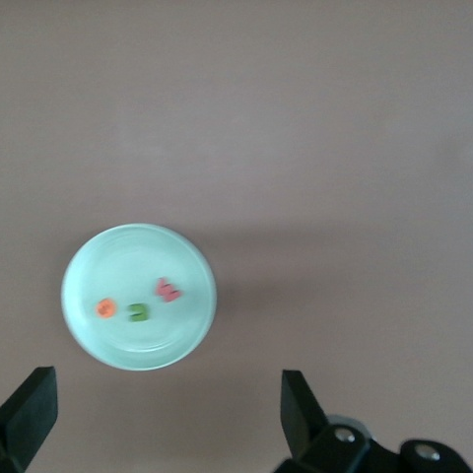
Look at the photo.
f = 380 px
1. Along the gripper's forward direction, how far do the fingertips have left to the green plate at (138,347)?
34.9 cm
2. Must the jaws be moved left so they line up with the green plate at (138,347)?
yes
